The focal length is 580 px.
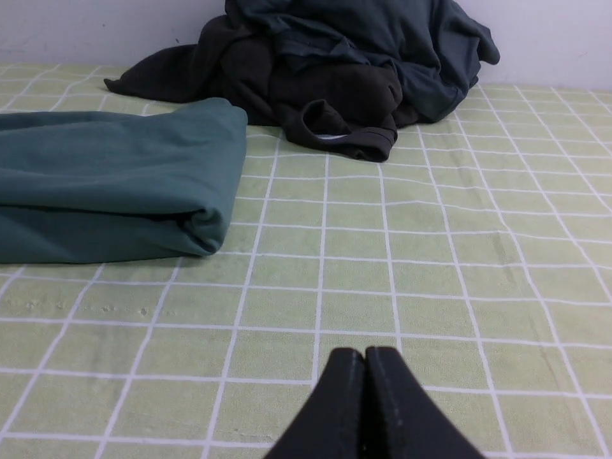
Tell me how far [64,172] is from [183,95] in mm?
234

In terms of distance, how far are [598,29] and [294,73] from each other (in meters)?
0.41

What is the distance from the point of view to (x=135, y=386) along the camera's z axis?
0.31 meters

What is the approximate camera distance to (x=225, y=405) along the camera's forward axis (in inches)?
11.93

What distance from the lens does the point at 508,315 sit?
372 mm

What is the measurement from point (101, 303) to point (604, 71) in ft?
2.31

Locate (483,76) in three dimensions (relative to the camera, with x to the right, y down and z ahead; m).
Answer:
(0.240, -0.208, 0.774)

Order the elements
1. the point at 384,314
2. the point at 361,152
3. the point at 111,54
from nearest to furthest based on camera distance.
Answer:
the point at 384,314 < the point at 361,152 < the point at 111,54

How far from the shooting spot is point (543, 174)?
1.801 ft

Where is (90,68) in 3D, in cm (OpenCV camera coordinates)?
(-26.5, -19.8, 74.1)

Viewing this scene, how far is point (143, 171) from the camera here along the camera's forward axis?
428 mm

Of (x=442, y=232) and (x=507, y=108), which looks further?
(x=507, y=108)

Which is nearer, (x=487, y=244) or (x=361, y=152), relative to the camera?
(x=487, y=244)

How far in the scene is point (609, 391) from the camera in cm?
31.7

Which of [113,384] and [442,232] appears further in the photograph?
[442,232]

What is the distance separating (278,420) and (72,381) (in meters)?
0.11

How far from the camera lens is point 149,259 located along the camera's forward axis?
408 mm

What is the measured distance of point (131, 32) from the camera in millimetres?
742

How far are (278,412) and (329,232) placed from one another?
0.589 feet

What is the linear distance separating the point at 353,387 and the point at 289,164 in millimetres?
462

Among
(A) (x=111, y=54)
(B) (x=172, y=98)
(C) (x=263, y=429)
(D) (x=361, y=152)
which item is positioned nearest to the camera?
(C) (x=263, y=429)

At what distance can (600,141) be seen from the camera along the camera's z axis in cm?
61.9

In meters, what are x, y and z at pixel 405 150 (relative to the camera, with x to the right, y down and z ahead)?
(0.101, -0.081, 0.586)
